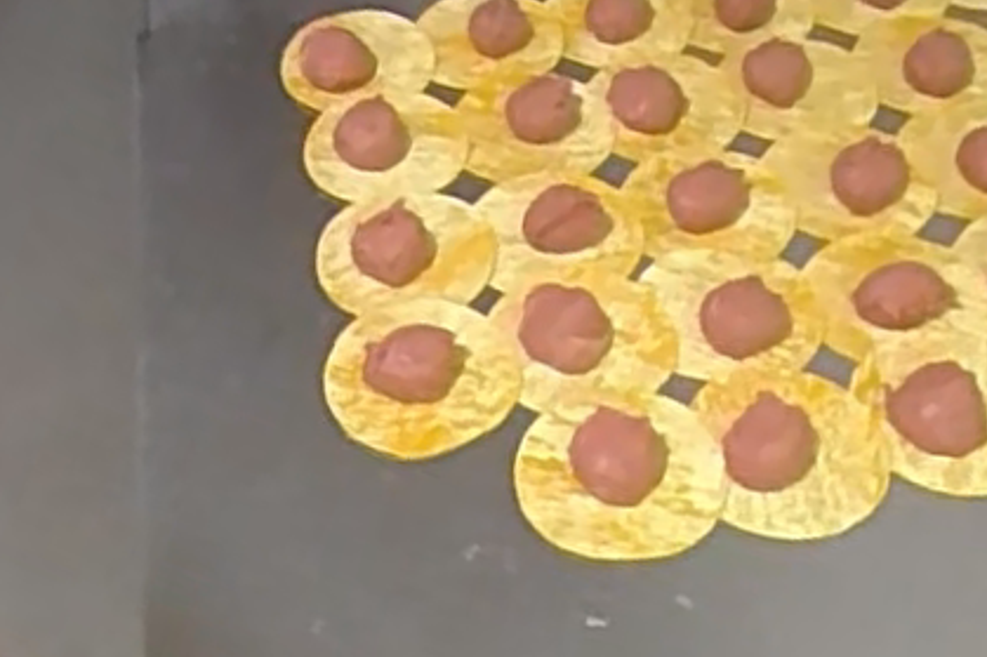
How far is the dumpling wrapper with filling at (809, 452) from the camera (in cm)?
60.4
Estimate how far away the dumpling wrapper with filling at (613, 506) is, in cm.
60.2
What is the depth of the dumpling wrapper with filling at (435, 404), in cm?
64.8
